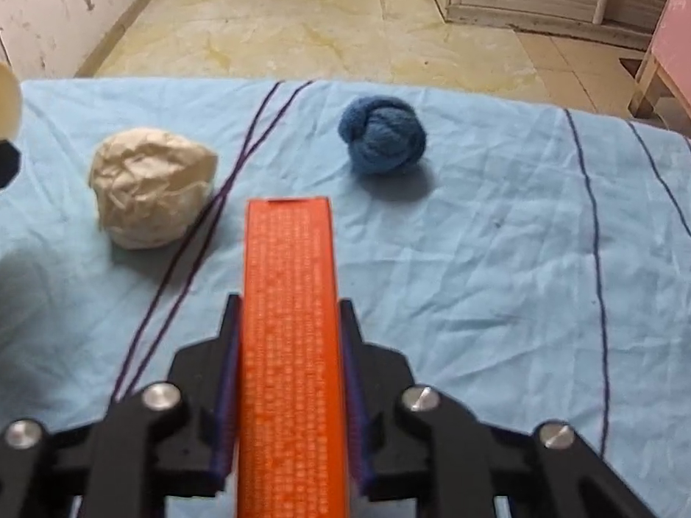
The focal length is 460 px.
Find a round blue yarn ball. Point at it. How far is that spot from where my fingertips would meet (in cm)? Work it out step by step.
Where the fingertips would meet: at (291, 331), depth ≈ 12.9 cm
Round blue yarn ball: at (383, 132), depth ≈ 18.0 cm
Ahead = object depth − fingertip depth = 18.0 − 12.9 = 5.1 cm
Right of the fingertips ≈ 3.8 cm
Down from the fingertips ≈ -6.6 cm
Total distance = √(ahead² + right² + down²) = √(5.1² + 3.8² + (-6.6)²) = 9.2 cm
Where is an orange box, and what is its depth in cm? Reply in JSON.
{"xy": [293, 448], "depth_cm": 8.8}
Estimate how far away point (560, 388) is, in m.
0.127
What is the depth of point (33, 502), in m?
0.052
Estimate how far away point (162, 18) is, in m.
1.963
